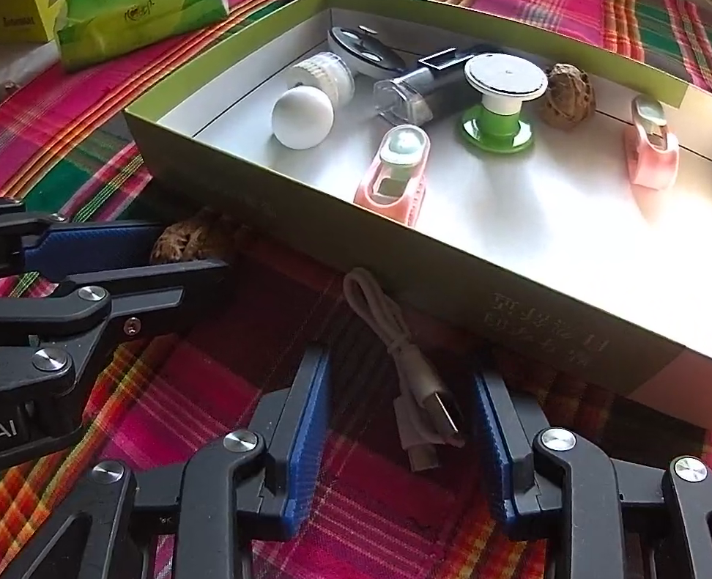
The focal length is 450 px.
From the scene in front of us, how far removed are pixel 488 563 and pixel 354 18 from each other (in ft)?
0.854

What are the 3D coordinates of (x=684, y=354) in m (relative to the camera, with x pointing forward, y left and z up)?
(0.089, -0.080, -0.018)

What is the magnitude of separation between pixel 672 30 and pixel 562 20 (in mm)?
128

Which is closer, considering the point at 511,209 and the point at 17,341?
the point at 17,341

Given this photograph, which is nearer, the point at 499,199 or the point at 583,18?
the point at 499,199

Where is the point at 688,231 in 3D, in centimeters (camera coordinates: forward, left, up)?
(14.6, -13.5, 2.0)

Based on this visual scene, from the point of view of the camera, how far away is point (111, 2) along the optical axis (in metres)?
0.240

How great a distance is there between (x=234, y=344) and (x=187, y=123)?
109 millimetres

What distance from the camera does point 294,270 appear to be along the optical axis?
15.1cm

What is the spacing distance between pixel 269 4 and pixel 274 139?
7.01 inches

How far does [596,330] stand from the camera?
0.100m

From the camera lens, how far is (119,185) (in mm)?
183

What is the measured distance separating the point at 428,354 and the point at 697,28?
0.414m

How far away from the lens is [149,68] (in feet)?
0.804

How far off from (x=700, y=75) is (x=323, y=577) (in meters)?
0.357

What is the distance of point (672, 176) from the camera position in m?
0.146

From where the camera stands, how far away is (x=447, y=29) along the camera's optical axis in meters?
0.201

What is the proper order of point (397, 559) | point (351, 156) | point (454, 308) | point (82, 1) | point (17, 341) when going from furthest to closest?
point (82, 1), point (351, 156), point (454, 308), point (397, 559), point (17, 341)

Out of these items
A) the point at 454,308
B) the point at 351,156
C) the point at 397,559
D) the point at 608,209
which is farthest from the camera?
the point at 351,156

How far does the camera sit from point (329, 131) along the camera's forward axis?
178 millimetres

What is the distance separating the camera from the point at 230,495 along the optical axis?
0.222 ft

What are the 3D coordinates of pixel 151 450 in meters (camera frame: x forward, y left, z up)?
(0.119, 0.061, -0.049)

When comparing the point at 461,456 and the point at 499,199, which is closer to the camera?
the point at 461,456
